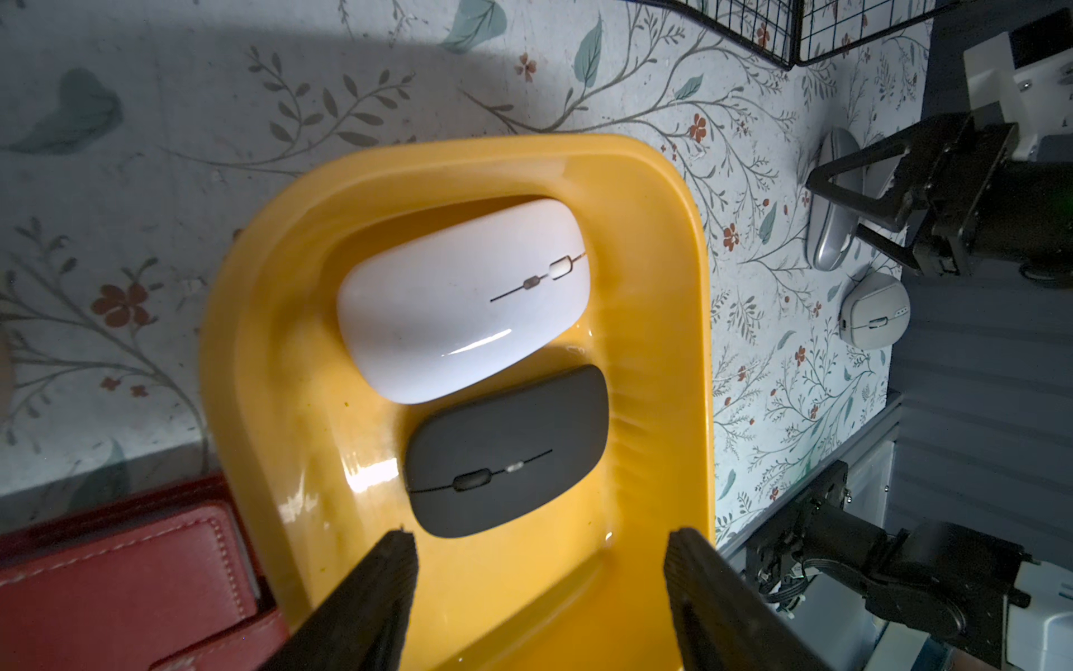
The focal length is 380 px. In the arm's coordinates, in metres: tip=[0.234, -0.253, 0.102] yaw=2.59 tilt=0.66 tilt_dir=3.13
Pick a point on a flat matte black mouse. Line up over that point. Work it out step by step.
Flat matte black mouse: at (505, 449)
Going straight down, the gripper lands at: (446, 451)
Error right in the image ~ 0.024 m
Error up in the image ~ -0.004 m
Image right, in the arm's axes = (cos(yaw), sin(yaw)) = (cos(2.59), sin(2.59)) = (-0.852, 0.524)
Image up, in the arm's axes = (-sin(yaw), cos(yaw)) = (-0.524, -0.852)
Move = error right * image right + error up * image up = 0.024 * (-0.852, 0.524) + (-0.004) * (-0.524, -0.852) = (-0.018, 0.016) m
Goal = tip + move = (0.234, -0.253) + (-0.018, 0.016) = (0.216, -0.237) m
Length of the move = sqrt((-0.018)**2 + 0.016**2) = 0.024 m
Lined up before moving (within 0.02 m)? 0.024 >= 0.02, so no
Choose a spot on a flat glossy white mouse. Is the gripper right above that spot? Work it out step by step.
Flat glossy white mouse: at (459, 302)
Going straight down, the gripper lands at: (446, 451)
Error right in the image ~ 0.006 m
Error up in the image ~ 0.054 m
Image right, in the arm's axes = (cos(yaw), sin(yaw)) = (cos(2.59), sin(2.59)) = (-0.852, 0.524)
Image up, in the arm's axes = (-sin(yaw), cos(yaw)) = (-0.524, -0.852)
Move = error right * image right + error up * image up = 0.006 * (-0.852, 0.524) + 0.054 * (-0.524, -0.852) = (-0.033, -0.043) m
Goal = tip + move = (0.234, -0.253) + (-0.033, -0.043) = (0.201, -0.296) m
Length of the move = sqrt((-0.033)**2 + (-0.043)**2) = 0.054 m
Lined up (within 0.02 m)? 0.054 >= 0.02, so no
